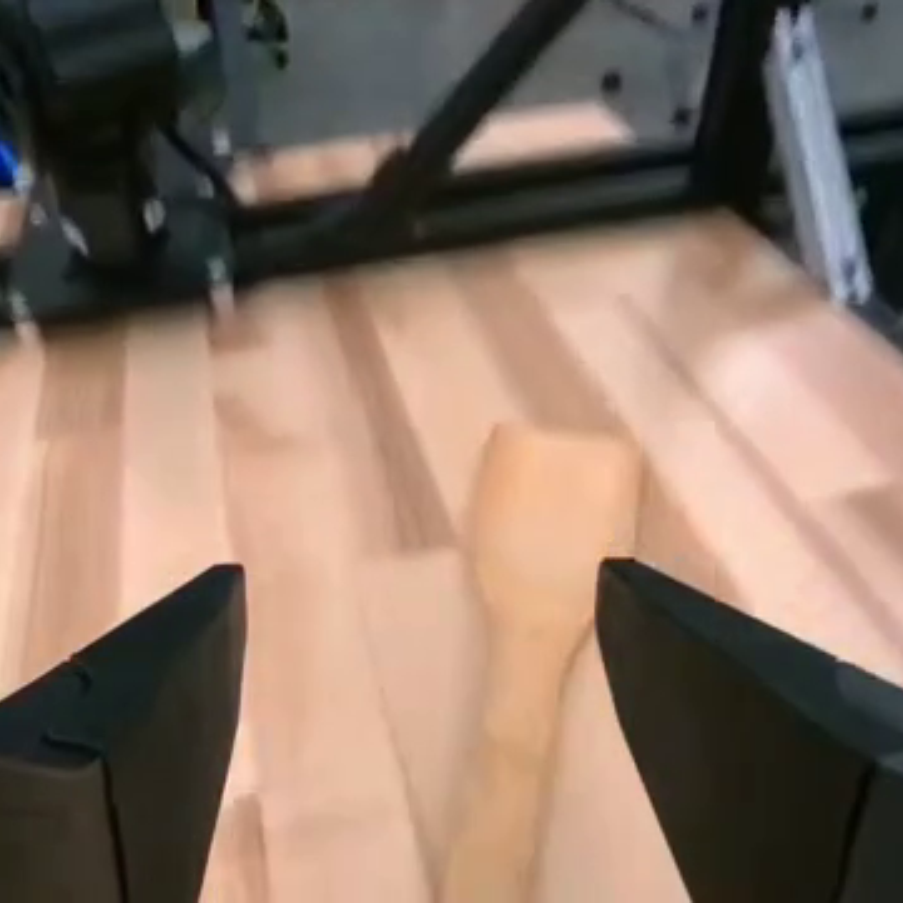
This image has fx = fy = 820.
* **fingertip centering move for the handle at (485, 753):** 29 mm right, 119 mm down
